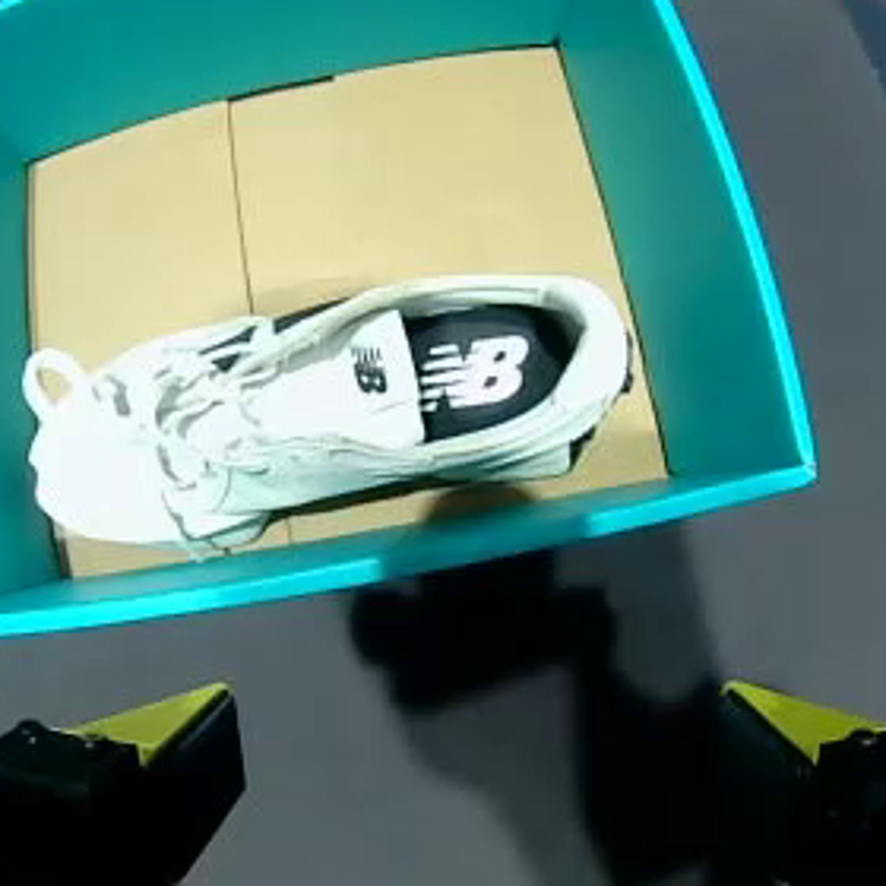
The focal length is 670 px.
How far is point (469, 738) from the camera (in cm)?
35.1
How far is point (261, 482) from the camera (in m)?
0.261
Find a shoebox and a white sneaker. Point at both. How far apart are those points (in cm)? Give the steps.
Shoebox: at (292, 109), depth ≈ 35.7 cm
White sneaker: at (454, 378), depth ≈ 30.6 cm
Difference in the image plane ≈ 20.2 cm
Depth difference = 35.7 - 30.6 = 5.1 cm
Straight-line distance = √(difference in the image plane² + depth difference²) = √(20.2² + 5.1²) = 20.8 cm
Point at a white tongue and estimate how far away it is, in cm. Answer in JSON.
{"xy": [355, 393], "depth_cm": 25.3}
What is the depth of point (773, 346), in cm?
23.5
